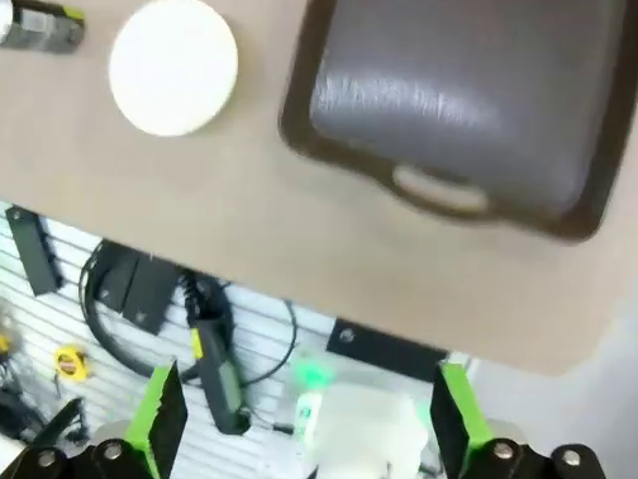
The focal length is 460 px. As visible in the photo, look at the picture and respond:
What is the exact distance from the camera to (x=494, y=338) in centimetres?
40.3

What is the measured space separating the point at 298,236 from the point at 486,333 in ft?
0.65

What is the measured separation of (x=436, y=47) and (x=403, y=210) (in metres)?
0.14

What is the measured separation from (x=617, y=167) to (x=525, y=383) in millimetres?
1262

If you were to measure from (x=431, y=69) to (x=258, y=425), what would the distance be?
516mm

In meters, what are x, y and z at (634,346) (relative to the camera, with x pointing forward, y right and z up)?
(1.286, 1.091, -0.360)

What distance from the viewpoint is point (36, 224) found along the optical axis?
59.7 cm

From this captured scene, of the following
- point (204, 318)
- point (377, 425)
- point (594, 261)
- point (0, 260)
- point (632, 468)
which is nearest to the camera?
point (594, 261)

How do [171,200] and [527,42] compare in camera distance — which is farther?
[171,200]

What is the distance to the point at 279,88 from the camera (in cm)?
37.7

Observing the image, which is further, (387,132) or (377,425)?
(377,425)

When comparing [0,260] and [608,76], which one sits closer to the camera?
[608,76]

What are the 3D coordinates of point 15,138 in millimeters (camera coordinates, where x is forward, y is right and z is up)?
(427, -338, 115)

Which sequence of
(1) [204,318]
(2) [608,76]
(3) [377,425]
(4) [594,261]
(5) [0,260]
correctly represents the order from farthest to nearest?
(5) [0,260], (1) [204,318], (3) [377,425], (4) [594,261], (2) [608,76]

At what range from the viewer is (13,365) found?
690 millimetres

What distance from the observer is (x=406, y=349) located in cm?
56.1

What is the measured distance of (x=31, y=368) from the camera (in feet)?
2.24

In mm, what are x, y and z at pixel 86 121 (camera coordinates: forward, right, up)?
(409, -232, 120)

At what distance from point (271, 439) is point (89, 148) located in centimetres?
45.9

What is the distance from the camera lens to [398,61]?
1.158 feet

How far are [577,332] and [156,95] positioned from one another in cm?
43.6

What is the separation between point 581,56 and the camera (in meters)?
0.33

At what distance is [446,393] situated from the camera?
0.390 ft
